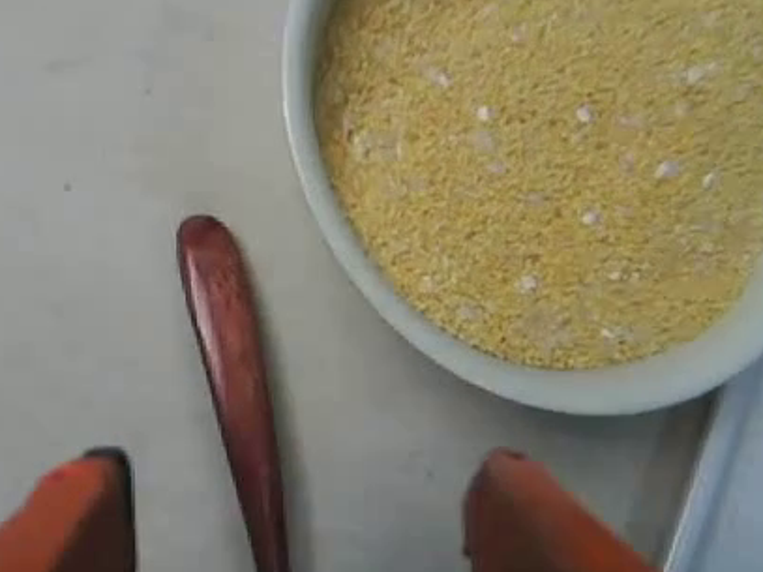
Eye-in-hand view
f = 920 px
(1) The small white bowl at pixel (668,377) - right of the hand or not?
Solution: yes
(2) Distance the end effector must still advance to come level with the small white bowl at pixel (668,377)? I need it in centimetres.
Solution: 6.0
